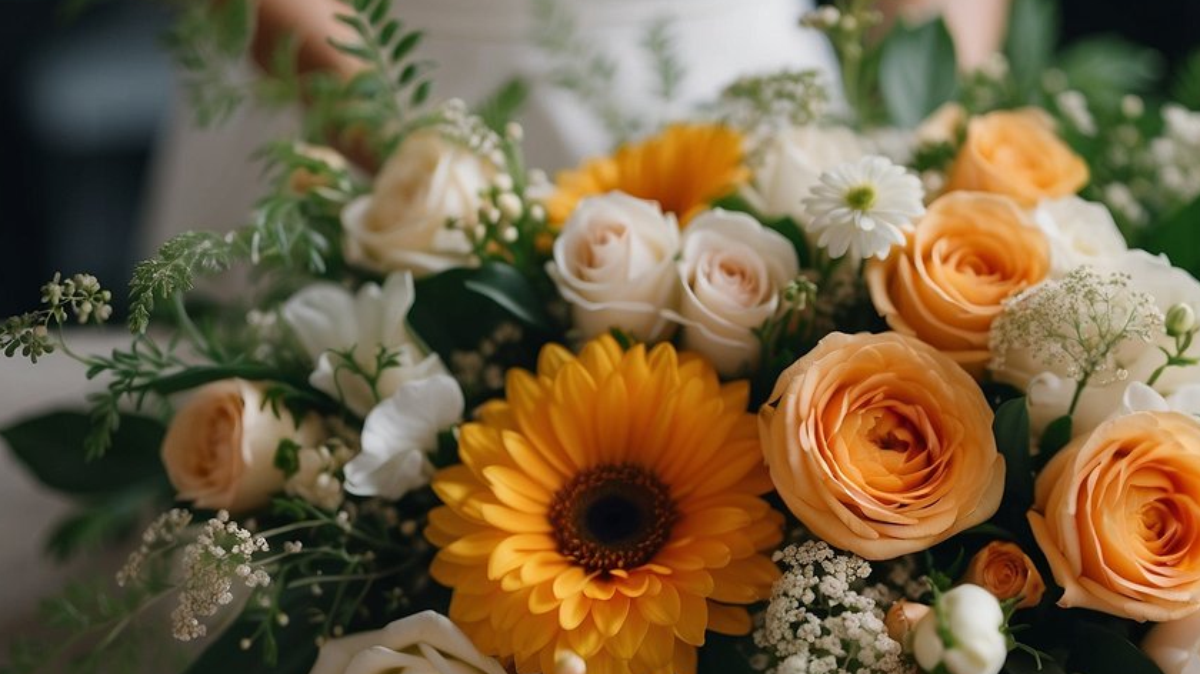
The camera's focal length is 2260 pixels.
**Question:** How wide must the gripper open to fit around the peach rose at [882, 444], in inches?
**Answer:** 2.6 inches

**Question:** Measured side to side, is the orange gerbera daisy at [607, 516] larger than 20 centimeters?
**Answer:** No.

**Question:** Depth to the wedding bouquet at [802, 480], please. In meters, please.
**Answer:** Its depth is about 0.595 meters.

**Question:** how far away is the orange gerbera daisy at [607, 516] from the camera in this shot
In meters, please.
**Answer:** I'd estimate 0.626 meters.

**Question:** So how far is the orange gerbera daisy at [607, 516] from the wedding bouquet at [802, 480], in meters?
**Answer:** 0.063 meters

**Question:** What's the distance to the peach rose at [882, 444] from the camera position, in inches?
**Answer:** The depth is 24.0 inches.

